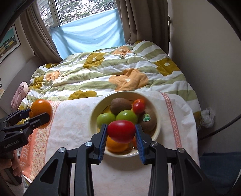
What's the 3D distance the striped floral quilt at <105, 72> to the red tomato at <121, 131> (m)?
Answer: 0.705 m.
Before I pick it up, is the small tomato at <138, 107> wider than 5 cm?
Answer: No.
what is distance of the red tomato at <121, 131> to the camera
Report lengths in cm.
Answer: 10.0 cm.
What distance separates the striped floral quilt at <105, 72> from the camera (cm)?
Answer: 73.3 cm.
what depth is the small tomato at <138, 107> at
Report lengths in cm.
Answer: 22.6 cm.
